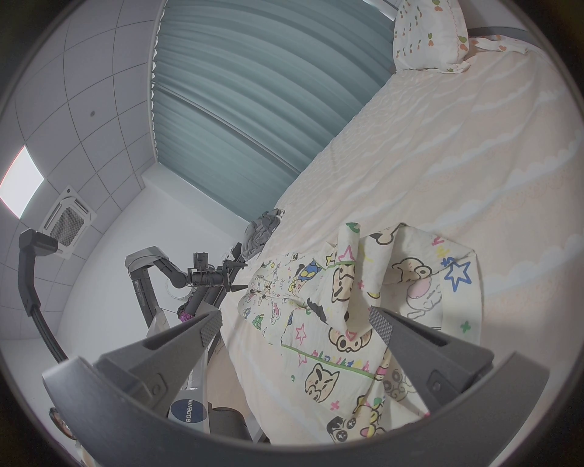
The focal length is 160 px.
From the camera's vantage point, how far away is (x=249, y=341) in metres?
0.353

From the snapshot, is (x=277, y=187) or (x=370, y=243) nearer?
(x=370, y=243)

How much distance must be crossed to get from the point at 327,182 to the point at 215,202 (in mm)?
2763

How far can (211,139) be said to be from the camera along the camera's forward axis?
5.551 ft

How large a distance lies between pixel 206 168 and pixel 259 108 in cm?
135.8

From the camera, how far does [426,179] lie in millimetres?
160

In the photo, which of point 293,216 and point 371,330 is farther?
point 293,216

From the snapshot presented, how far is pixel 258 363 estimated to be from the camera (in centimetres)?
26.2

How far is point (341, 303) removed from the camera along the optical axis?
127 millimetres

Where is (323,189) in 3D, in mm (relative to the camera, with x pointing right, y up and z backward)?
(112, 155, -543)

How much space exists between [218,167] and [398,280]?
96.60 inches

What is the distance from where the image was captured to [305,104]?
114.7 centimetres

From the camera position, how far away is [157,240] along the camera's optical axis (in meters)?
2.203

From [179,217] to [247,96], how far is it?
2.255 metres

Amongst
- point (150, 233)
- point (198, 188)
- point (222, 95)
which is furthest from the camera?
point (198, 188)

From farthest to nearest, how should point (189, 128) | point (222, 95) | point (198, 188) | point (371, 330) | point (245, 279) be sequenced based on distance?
point (198, 188), point (189, 128), point (222, 95), point (245, 279), point (371, 330)

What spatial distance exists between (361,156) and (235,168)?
77.15 inches

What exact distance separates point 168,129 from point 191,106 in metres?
0.748

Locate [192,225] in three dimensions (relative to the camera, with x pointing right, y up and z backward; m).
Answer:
(-1.776, 0.150, -2.524)

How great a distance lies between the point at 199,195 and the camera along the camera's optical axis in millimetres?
2668

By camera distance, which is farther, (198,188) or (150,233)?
(198,188)

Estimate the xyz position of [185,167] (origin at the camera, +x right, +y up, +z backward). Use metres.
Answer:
(-1.855, 1.144, -2.306)

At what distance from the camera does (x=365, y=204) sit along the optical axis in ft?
0.837
